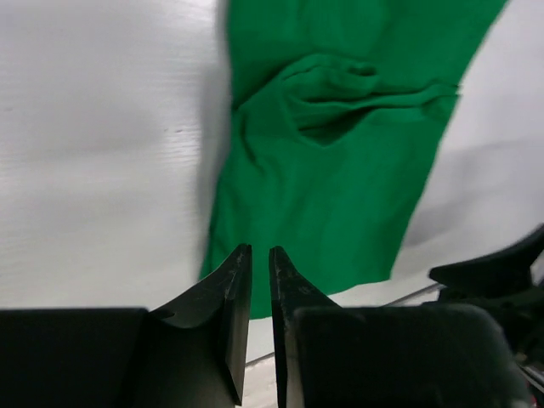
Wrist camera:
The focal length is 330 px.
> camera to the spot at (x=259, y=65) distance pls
From the viewpoint of this photo, the spot at (x=259, y=65) is 19.4cm away.
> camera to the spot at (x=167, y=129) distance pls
From the viewpoint of this photo, the spot at (x=167, y=129) is 19.0cm away.
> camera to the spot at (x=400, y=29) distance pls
From the viewpoint of this photo, the spot at (x=400, y=29) is 22.5cm away.
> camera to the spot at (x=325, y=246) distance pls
From the viewpoint of this photo, the spot at (x=325, y=246) is 29.0cm away.
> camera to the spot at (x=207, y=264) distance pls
From the viewpoint of this photo, the spot at (x=207, y=264) is 24.6cm away.
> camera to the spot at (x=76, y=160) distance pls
From the viewpoint of this photo, the spot at (x=76, y=160) is 17.3cm away.
